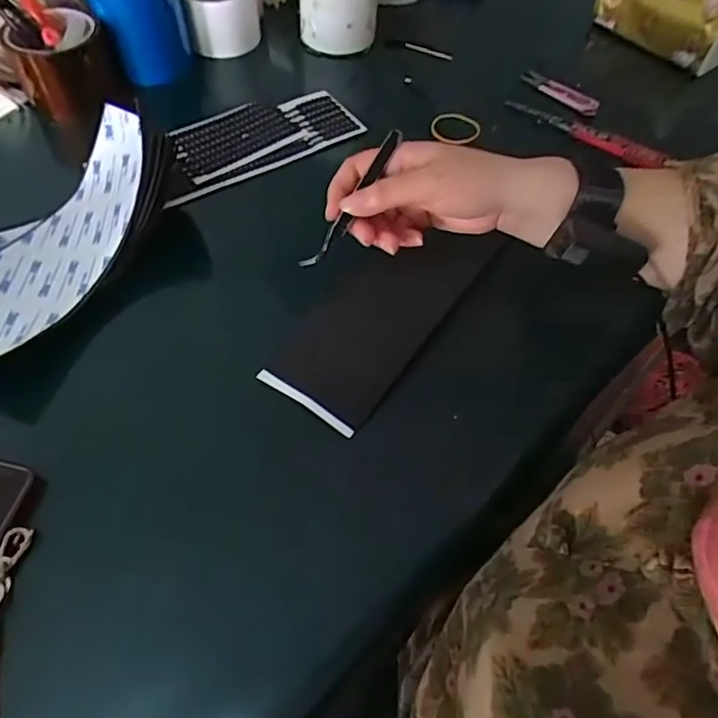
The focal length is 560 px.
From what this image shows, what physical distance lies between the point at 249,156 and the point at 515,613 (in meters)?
0.454

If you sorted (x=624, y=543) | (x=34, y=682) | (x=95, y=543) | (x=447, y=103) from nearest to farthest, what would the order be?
(x=624, y=543) < (x=34, y=682) < (x=95, y=543) < (x=447, y=103)

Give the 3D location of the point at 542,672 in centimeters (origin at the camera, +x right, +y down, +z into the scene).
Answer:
(8.2, 14.0, 24.8)

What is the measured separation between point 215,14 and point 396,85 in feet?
0.786

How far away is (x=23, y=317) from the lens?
1.325 feet

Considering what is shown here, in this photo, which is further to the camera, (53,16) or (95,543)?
(53,16)

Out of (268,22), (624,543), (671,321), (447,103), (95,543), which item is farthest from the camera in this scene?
(447,103)

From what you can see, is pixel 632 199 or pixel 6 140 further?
pixel 6 140

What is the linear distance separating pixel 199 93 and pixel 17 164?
0.209 m

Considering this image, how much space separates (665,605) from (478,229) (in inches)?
10.65

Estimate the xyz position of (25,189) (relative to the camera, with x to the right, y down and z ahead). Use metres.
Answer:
(-0.369, -0.188, 0.616)

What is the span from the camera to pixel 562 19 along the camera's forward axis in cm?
92.8

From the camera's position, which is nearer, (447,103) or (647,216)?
(647,216)

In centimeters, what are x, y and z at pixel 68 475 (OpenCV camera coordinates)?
(-20.0, 8.0, 38.1)

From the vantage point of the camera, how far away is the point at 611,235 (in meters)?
0.387

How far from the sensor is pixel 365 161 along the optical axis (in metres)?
0.397

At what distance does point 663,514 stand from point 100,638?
33.4 centimetres

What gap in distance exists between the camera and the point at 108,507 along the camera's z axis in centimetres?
38.7

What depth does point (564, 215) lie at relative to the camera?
15.45 inches

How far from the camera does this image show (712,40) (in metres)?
0.593

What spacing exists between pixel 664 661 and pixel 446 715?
6.37 inches

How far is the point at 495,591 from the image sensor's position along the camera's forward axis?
0.304 metres

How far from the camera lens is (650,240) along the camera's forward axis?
402mm
